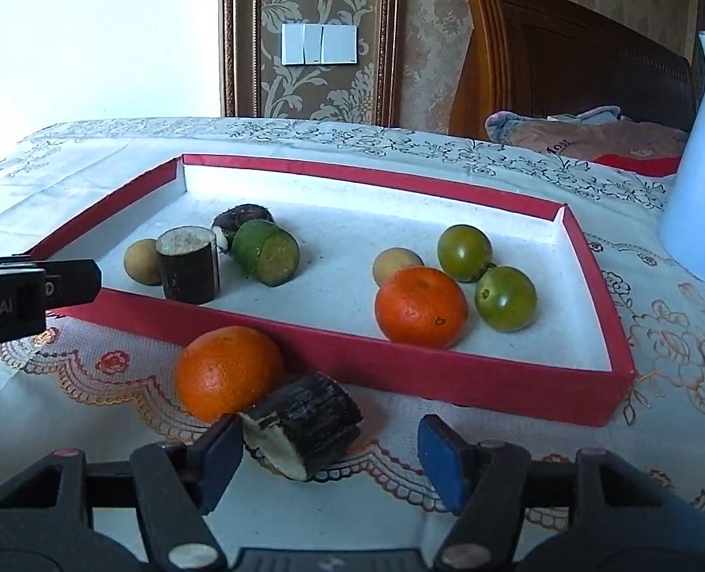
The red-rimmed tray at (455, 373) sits 18.4 cm from the camera.
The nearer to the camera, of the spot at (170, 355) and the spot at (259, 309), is the spot at (170, 355).
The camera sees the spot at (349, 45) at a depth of 92.4 cm.
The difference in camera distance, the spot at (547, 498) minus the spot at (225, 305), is -17.1 cm.
